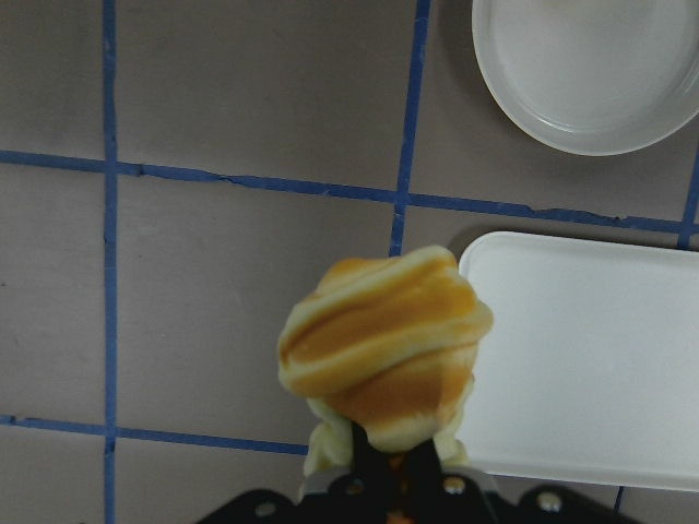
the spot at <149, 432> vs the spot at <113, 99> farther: the spot at <149, 432>
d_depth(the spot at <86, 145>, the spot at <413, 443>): 27.3 centimeters
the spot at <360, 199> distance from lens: 41.8 centimeters
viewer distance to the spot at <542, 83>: 39.2 centimeters
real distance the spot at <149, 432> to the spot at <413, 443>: 40.6 centimeters
